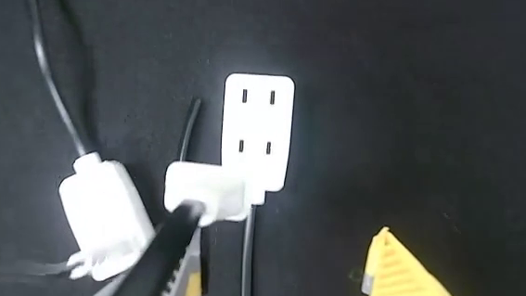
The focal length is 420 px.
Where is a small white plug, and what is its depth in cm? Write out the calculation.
Position in the image: (103, 206)
Edges: (67, 220), (145, 211)
Size in the image = √((145 − 67)² + (220 − 211)²) = 79 px
Real size ≈ 3.4 cm
Depth = focal length × real size ÷ size in the image = 420 × 3.4 ÷ 79 = 18.1 cm
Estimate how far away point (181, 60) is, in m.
0.196
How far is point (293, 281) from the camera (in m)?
0.198
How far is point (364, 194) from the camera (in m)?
0.192
